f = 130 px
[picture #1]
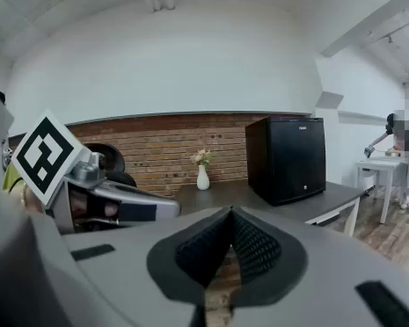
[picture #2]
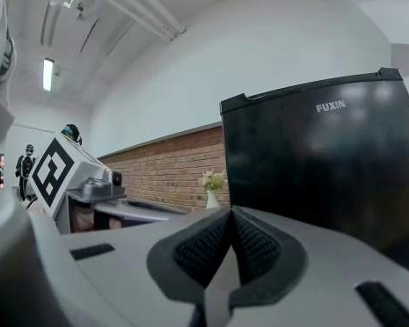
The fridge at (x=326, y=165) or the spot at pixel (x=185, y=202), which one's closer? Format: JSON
{"answer": "fridge at (x=326, y=165)"}
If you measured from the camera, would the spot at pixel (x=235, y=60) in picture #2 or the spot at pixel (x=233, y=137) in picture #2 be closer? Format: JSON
{"answer": "spot at pixel (x=233, y=137) in picture #2"}
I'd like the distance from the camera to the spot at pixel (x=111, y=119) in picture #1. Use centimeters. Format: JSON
{"answer_cm": 132.8}
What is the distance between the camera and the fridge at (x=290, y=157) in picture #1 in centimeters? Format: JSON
{"answer_cm": 62.1}
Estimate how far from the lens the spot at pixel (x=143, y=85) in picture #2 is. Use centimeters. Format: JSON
{"answer_cm": 164.5}
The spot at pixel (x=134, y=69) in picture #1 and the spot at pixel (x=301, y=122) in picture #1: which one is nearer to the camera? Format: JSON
{"answer": "spot at pixel (x=301, y=122) in picture #1"}
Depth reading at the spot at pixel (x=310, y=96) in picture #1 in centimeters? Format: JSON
{"answer_cm": 110.5}
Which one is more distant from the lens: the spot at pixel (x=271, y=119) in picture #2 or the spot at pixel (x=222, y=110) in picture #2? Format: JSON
{"answer": "spot at pixel (x=222, y=110) in picture #2"}
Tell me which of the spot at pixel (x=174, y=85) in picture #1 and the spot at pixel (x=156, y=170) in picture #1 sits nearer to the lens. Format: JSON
{"answer": "spot at pixel (x=174, y=85) in picture #1"}
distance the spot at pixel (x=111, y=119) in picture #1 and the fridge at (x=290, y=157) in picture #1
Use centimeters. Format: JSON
{"answer_cm": 171.1}
